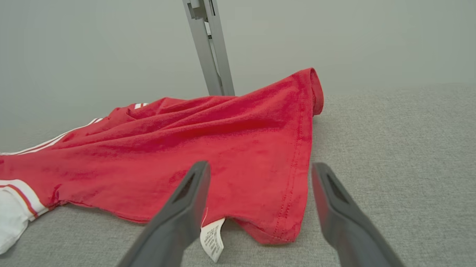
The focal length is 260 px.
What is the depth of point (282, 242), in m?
0.191
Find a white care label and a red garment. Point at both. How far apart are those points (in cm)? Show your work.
White care label: pixel (211, 231), depth ≈ 19.4 cm
Red garment: pixel (113, 166), depth ≈ 27.4 cm
Difference in the image plane ≈ 12.5 cm
Depth difference = 27.4 − 19.4 = 8.0 cm
Distance = √(difference in the image plane² + depth difference²) = √(12.5² + 8.0²) = 14.8 cm
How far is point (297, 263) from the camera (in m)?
0.182
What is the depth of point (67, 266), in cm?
20.8
